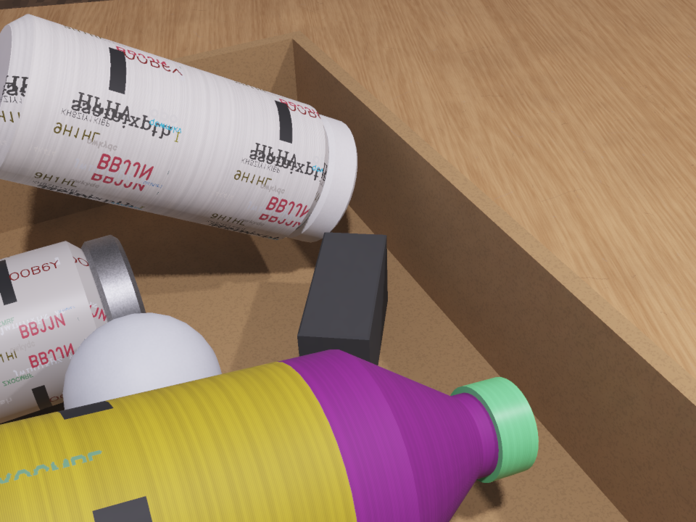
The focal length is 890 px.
<question>how far past the spot at pixel (85, 400) is the spot at pixel (257, 126), depth-wise
[a] 6.3 centimeters
[b] 3.1 centimeters</question>
<answer>a</answer>
<question>camera-to-spot at pixel (307, 98) minus camera-to-box at (346, 297)?
[a] 13.5 centimeters
[b] 25.3 centimeters</question>
<answer>a</answer>
<question>How far is the jar at (56, 315) to the spot at pixel (85, 400)?
[a] 5.1 centimeters
[b] 9.7 centimeters</question>
<answer>a</answer>
<question>Need depth of the jar at (56, 315) from the camera.
[a] 33.7 centimeters
[b] 11.3 centimeters
[c] 58.2 centimeters
[d] 19.6 centimeters</question>
<answer>a</answer>
<question>What's the distance from my viewpoint to the spot at pixel (523, 44)?
[a] 65.1 centimeters
[b] 46.3 centimeters
[c] 128.6 centimeters
[d] 91.5 centimeters</question>
<answer>a</answer>
<question>Find which of the spot at pixel (631, 443) and the spot at pixel (692, 175) lies farther from the camera.
[a] the spot at pixel (631, 443)
[b] the spot at pixel (692, 175)</question>
<answer>b</answer>
